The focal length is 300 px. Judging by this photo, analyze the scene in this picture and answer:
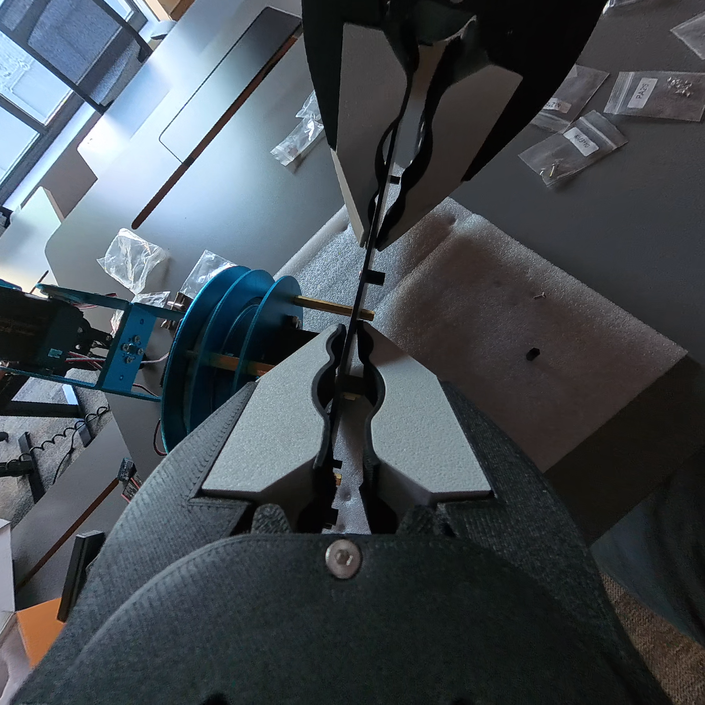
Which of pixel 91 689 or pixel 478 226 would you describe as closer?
pixel 91 689

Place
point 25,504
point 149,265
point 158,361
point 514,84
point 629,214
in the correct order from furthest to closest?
point 25,504
point 149,265
point 158,361
point 629,214
point 514,84

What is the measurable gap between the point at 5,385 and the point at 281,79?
5.742ft

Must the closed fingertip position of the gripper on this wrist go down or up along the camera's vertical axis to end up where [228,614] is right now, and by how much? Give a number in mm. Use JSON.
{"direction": "down", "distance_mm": 53}

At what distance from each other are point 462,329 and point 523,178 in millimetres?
139

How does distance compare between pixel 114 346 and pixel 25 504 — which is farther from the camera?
pixel 25 504

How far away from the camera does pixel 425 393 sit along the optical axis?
0.091m

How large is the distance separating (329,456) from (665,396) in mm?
226

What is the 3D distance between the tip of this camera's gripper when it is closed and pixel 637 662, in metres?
0.132

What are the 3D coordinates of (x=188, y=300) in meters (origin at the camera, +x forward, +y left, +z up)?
(0.350, 0.193, 0.062)

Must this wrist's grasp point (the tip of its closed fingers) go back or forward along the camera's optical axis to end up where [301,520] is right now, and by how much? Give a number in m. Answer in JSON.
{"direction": "forward", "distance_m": 0.023}

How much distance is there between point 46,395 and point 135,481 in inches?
84.19

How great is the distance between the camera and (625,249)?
0.210 m

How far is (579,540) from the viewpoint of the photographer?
0.183 ft

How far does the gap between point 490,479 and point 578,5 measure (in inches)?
5.45

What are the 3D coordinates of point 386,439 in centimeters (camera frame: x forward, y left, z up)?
(7.6, -0.9, -2.2)

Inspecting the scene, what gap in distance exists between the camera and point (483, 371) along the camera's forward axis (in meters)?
0.220

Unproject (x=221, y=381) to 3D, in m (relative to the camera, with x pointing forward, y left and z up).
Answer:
(0.134, 0.059, -0.013)

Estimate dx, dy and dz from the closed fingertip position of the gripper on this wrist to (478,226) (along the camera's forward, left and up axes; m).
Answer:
(0.094, -0.106, 0.091)

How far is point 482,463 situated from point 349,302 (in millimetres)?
217

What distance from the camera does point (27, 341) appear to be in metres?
0.177

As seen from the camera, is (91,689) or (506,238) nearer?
(91,689)

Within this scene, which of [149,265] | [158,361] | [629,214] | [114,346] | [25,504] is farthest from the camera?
[25,504]

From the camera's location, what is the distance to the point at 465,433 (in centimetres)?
7.7

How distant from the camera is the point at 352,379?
0.140 metres

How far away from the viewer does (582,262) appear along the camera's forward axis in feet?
0.711

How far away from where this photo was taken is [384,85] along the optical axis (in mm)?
109
